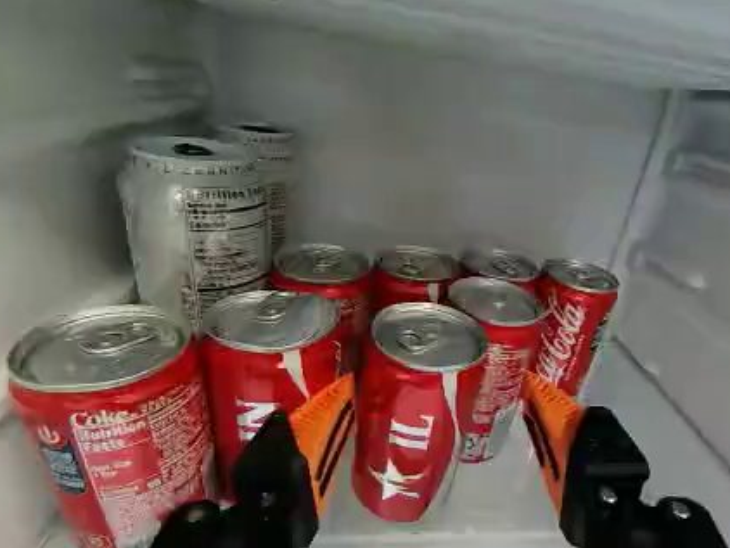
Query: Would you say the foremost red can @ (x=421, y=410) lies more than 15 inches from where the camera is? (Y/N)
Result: N
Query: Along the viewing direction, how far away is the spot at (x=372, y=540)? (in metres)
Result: 0.195 metres
